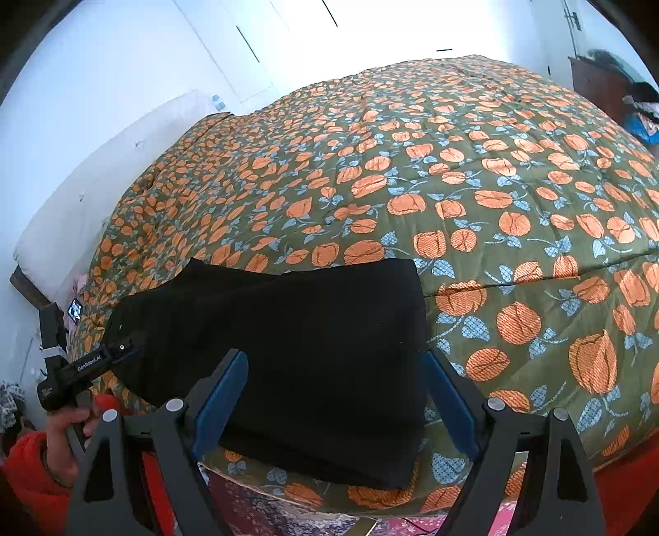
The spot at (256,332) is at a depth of 222 millimetres.
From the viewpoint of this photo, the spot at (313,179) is 418 millimetres away.
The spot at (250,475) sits 161 millimetres from the camera.
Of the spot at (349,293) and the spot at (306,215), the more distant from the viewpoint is the spot at (306,215).
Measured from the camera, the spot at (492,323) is 163 millimetres away.
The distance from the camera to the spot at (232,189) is 587 millimetres.
